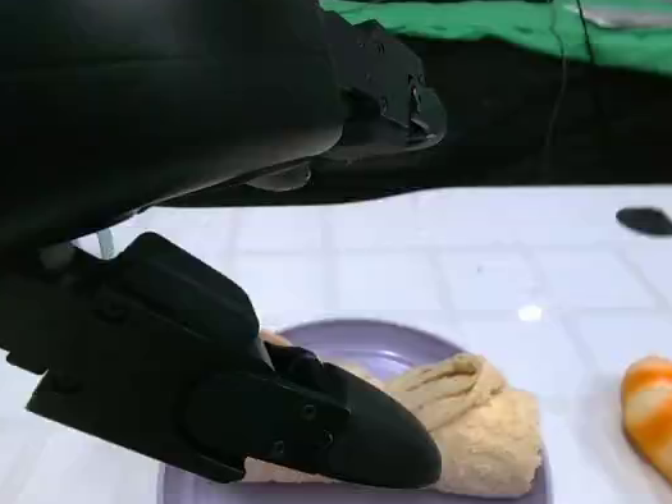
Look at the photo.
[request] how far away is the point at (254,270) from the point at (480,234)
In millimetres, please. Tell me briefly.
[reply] About 212mm.
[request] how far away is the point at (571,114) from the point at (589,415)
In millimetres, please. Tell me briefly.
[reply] About 633mm.
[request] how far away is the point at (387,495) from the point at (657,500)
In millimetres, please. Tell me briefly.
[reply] About 142mm.
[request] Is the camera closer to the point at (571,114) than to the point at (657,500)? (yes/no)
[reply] no
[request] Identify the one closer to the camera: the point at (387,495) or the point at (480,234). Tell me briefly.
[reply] The point at (387,495) is nearer the lens.
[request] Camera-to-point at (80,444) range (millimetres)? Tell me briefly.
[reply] Estimated at 293mm.
